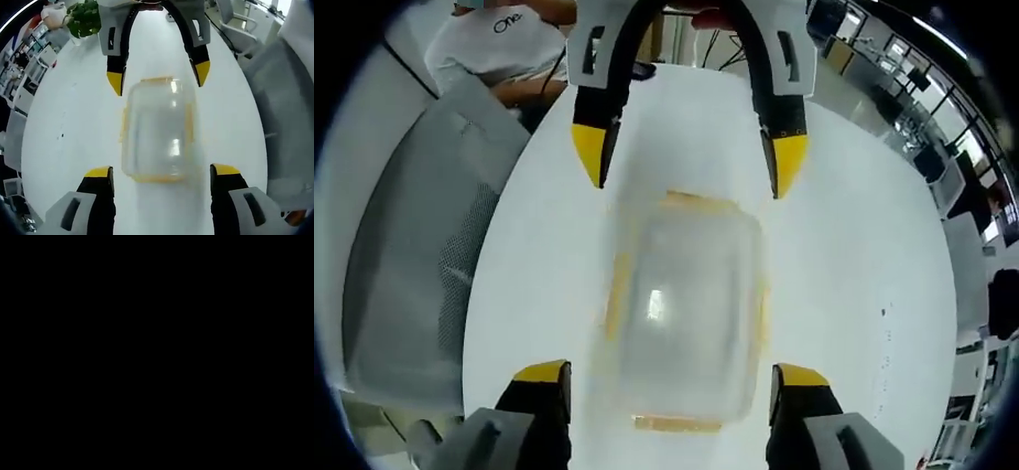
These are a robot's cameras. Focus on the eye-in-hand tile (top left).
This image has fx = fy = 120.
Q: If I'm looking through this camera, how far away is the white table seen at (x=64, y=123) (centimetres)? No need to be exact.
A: The z-distance from the camera to the white table seen at (x=64, y=123) is 31 centimetres.
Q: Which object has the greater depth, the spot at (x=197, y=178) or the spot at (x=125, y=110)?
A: In this photo, of the spot at (x=197, y=178) and the spot at (x=125, y=110), the more distant one is the spot at (x=125, y=110).
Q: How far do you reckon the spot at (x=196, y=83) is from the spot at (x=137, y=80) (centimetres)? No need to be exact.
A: Measured in 3D, the distance from the spot at (x=196, y=83) to the spot at (x=137, y=80) is 16 centimetres.
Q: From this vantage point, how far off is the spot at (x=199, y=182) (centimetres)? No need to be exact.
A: The camera sees the spot at (x=199, y=182) at a depth of 20 centimetres.
